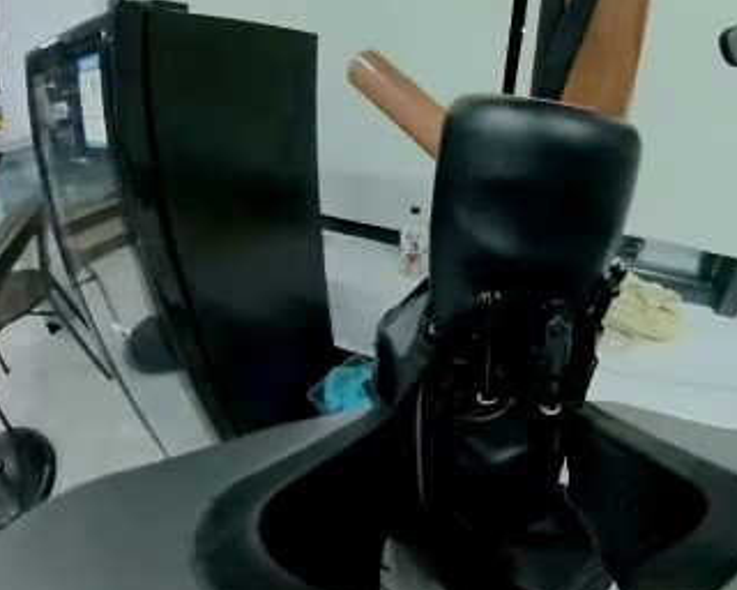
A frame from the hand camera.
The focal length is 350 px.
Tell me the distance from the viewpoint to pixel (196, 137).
17.6 inches.

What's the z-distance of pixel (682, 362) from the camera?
25.4 inches.

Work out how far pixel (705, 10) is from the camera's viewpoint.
15.0 inches.

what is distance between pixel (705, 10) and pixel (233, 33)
39.9 inches.

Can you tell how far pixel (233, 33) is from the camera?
16.5 inches.

